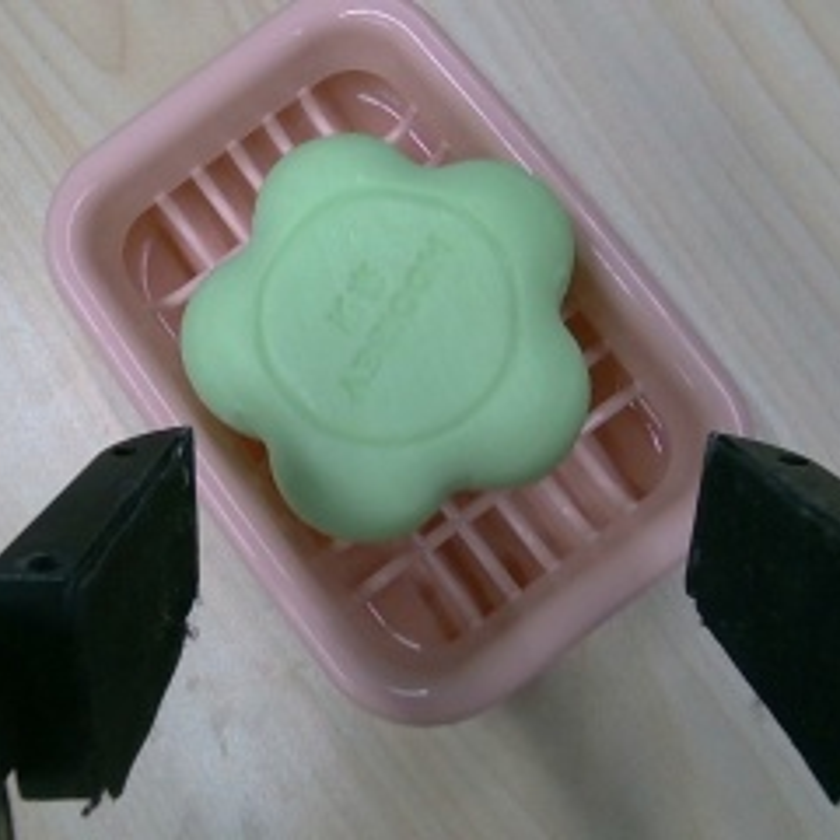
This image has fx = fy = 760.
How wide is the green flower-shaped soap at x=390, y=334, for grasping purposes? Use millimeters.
58

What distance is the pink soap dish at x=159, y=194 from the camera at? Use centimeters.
14.7

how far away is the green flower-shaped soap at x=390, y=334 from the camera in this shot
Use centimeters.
11.1

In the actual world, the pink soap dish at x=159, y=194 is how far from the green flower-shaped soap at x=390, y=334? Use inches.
2.6

